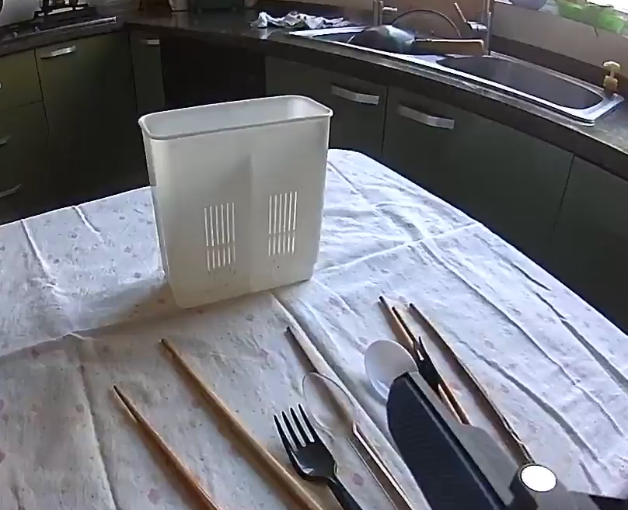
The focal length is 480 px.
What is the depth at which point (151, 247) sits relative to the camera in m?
0.476

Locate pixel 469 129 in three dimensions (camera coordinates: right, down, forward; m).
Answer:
(0.291, -0.220, 0.822)

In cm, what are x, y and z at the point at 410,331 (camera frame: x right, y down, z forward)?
(8.3, 6.3, 39.3)

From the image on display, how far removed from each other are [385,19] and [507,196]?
0.821 meters

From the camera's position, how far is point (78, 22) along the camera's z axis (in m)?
1.625

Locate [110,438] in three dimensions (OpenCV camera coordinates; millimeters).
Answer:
(-130, 125, 282)

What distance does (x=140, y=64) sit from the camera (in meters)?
1.703

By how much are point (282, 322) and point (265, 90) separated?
968 mm

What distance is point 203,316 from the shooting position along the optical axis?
39.5 cm

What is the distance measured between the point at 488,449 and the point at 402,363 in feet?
0.897

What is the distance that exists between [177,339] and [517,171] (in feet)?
2.154

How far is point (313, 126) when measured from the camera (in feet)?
1.173

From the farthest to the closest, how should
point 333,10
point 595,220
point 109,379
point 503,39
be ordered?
1. point 333,10
2. point 503,39
3. point 595,220
4. point 109,379

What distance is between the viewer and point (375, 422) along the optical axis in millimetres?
321

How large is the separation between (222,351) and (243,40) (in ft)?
3.459

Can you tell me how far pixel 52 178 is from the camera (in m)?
1.762

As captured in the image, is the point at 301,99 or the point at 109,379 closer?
the point at 109,379

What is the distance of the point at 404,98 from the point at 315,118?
613 mm

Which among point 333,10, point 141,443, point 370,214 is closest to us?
point 141,443

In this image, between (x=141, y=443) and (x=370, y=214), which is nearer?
(x=141, y=443)

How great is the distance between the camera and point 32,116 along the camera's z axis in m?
1.572

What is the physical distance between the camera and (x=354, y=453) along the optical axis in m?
0.298

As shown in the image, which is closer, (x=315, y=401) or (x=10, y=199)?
(x=315, y=401)
